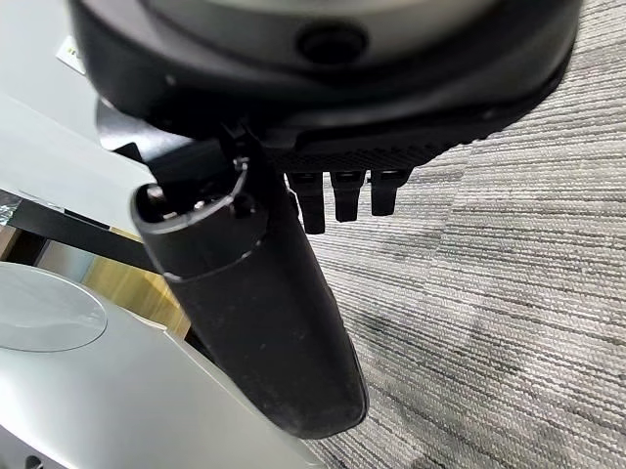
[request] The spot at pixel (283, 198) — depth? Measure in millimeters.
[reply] Somewhere near 73 millimeters.
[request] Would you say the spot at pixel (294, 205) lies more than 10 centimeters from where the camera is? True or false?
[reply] false
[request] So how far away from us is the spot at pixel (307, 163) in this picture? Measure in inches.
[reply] Its depth is about 2.7 inches.
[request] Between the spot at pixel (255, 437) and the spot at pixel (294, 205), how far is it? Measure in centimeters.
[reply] Straight line: 17.5 centimeters.
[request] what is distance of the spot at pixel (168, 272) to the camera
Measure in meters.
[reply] It's roughly 0.066 meters from the lens.
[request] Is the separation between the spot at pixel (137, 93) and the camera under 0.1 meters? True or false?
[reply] true
